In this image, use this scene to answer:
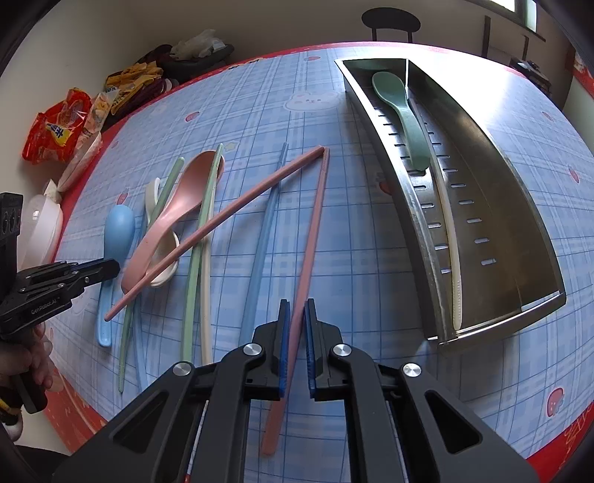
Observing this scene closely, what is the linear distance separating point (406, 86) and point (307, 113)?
13.6 centimetres

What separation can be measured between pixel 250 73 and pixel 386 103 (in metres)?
0.27

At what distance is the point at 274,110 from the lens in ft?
0.76

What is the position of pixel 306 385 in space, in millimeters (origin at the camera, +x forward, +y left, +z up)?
(112, -6, -78)

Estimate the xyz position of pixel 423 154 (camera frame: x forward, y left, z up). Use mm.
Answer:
(143, -97, 70)

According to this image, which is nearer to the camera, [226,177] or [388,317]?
[388,317]

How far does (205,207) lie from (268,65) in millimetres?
331

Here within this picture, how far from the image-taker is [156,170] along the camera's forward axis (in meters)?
0.24

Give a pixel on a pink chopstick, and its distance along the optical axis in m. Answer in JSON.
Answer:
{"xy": [316, 230], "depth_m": 0.152}

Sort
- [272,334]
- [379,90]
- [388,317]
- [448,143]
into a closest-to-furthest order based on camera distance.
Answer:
[272,334] < [388,317] < [448,143] < [379,90]

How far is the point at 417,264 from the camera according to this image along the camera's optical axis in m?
0.11

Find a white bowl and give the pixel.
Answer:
[41, 230]

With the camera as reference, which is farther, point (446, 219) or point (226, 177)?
point (226, 177)

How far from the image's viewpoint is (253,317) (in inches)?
5.29

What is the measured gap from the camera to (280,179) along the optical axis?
17.2 centimetres

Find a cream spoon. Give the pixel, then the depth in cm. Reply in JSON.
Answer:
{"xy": [163, 273], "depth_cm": 14.7}

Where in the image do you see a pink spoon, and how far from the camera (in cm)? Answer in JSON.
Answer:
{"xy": [178, 208], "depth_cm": 17.2}

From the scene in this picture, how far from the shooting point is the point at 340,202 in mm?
157

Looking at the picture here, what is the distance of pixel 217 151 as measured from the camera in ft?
0.60

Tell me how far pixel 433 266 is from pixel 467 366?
0.07 metres

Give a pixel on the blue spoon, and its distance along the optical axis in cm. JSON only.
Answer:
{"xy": [119, 227], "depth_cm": 17.5}

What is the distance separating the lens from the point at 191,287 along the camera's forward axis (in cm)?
14.2

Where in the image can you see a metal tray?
(501, 186)
